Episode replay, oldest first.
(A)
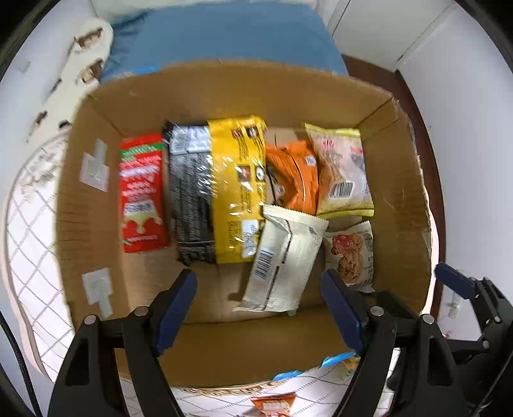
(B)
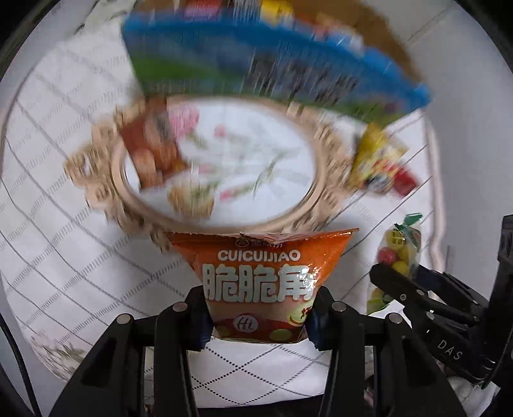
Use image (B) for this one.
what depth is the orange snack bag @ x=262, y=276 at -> roughly 0.073 m
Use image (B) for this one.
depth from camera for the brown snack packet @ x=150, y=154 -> roughly 0.184 m
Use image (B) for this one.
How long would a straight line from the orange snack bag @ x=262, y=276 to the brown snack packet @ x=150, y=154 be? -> roughly 0.185 m
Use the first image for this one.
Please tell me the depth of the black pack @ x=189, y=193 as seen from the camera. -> roughly 0.191 m
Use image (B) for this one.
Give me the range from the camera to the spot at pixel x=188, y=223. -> roughly 0.207 m
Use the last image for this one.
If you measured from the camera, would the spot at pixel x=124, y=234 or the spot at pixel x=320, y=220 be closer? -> the spot at pixel x=124, y=234
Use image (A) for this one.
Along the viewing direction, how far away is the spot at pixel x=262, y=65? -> roughly 0.139 m
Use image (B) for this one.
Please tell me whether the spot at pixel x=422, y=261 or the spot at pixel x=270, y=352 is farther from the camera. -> the spot at pixel x=422, y=261
